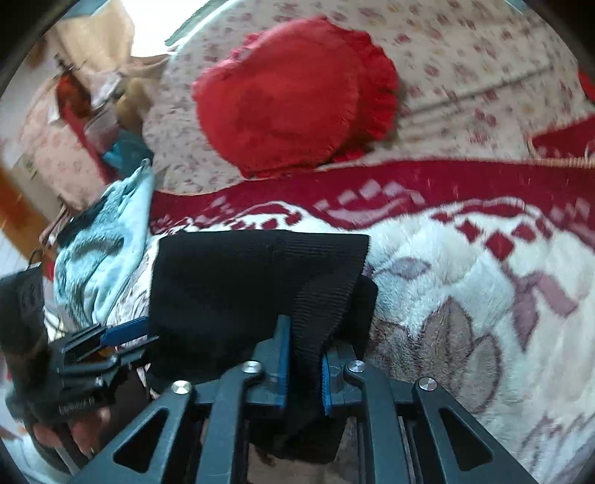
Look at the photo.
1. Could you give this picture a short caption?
Gripper holding folded black fabric over a bed
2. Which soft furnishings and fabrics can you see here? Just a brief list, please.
Ruffled red cushion, patterned blanket, black fabric, light blue cloth, floral fabric
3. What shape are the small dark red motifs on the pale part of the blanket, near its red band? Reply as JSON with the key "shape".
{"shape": "diamond"}
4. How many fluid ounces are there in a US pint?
16 fluid ounces
5. Could you estimate how far pixel x=353, y=247 is from the camera?
12.0cm
6. Which of these is closer to the viewer: the light blue cloth at x=103, y=242 or the spot at x=241, y=283?
the spot at x=241, y=283
